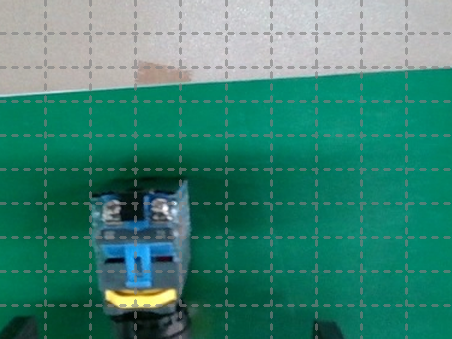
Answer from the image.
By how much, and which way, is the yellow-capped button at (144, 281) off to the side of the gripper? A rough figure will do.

About 1 cm to the left, I think.

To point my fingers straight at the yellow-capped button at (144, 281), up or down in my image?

It has to go up to point at the yellow-capped button at (144, 281).

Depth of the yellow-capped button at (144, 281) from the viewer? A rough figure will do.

That's 15 cm.

